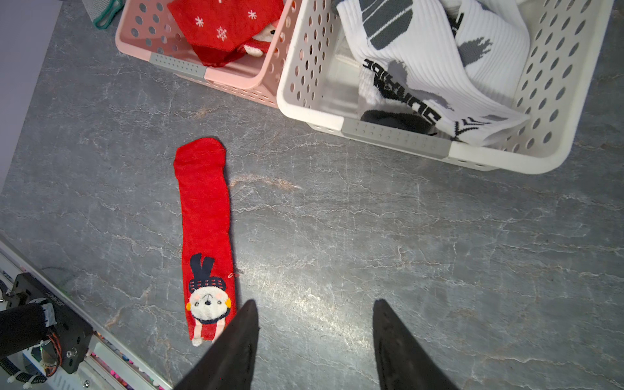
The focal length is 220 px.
Need the left-right offset of the red snowflake sock at (x=200, y=157) wrt the fingertips.
A) right 6.4 inches B) left 6.4 inches
B
What lateral correction lines the TCP up with the white basket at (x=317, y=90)?
right 0.1 inches
tcp to the red snowflake sock at (x=200, y=157) along the approach axis, how far
A) 6.0 inches B) 9.1 inches
B
How far to go forward till I'm level with the white basket?
A) 14.3 inches B) 8.3 inches C) 4.9 inches
B
